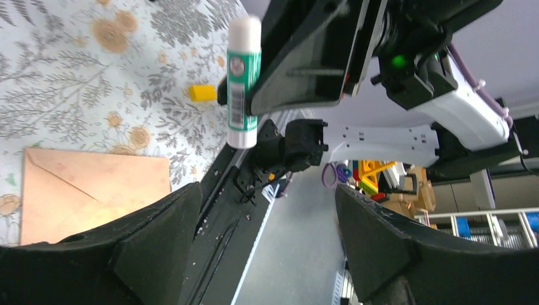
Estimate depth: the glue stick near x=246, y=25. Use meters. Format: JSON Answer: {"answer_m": 0.141}
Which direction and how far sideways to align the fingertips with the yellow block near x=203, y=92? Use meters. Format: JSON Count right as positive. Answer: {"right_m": -0.115}
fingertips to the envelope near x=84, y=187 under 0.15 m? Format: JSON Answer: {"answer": false}
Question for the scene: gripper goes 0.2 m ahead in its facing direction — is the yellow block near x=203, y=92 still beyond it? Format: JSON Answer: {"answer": true}
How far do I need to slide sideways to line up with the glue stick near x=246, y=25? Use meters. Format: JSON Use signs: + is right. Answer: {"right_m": -0.011}
